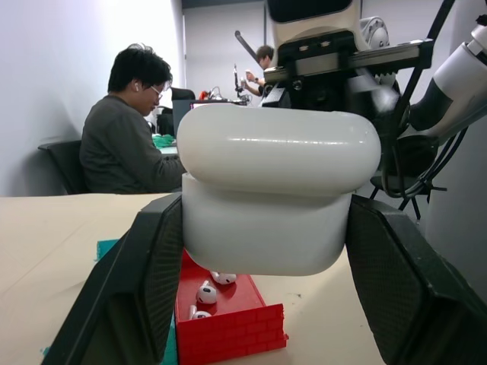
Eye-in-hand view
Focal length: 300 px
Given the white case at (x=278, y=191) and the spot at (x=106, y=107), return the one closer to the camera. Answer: the white case at (x=278, y=191)
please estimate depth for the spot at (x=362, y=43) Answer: 16.0 centimetres
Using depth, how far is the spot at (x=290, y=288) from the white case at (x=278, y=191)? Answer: 26.2 centimetres
